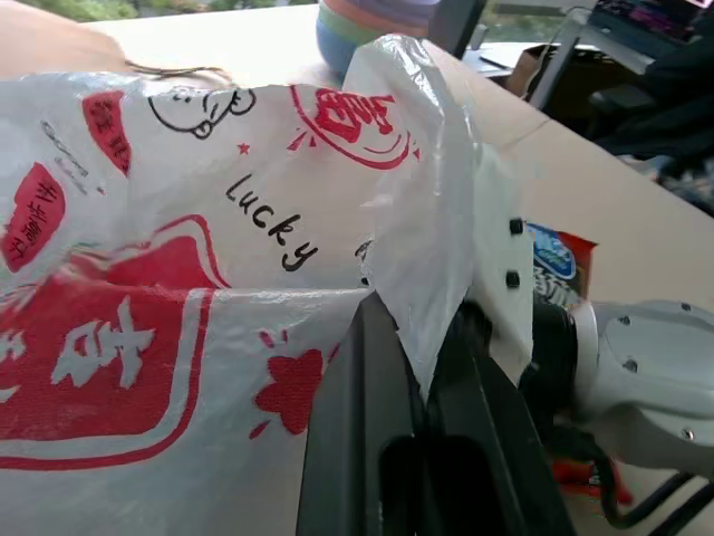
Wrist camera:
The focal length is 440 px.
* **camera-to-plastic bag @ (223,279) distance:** 12.6 cm
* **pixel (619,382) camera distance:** 16.6 cm
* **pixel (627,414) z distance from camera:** 16.7 cm
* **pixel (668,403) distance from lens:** 16.0 cm
